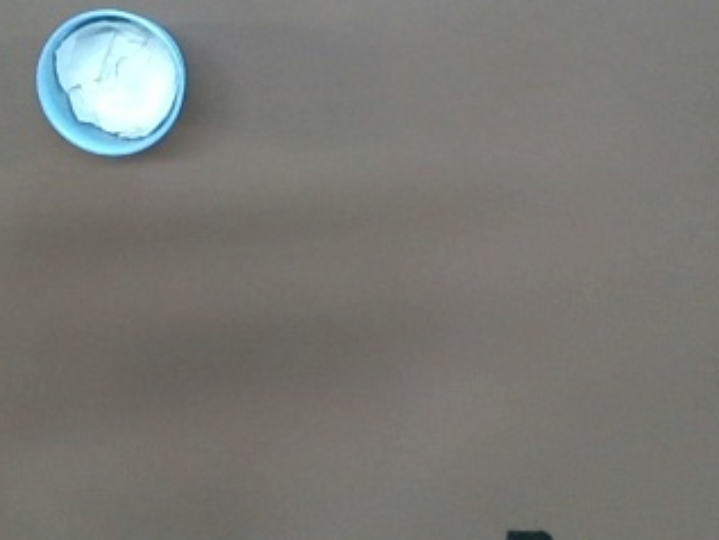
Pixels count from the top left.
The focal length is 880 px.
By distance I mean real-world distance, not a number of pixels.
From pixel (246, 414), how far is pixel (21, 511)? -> 18.5 centimeters.
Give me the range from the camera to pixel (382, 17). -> 57.0 centimeters.
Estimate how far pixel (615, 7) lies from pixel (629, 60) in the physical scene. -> 3.7 centimeters.
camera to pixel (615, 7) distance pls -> 58.6 centimeters.
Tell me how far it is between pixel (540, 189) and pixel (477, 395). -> 16.0 centimeters.
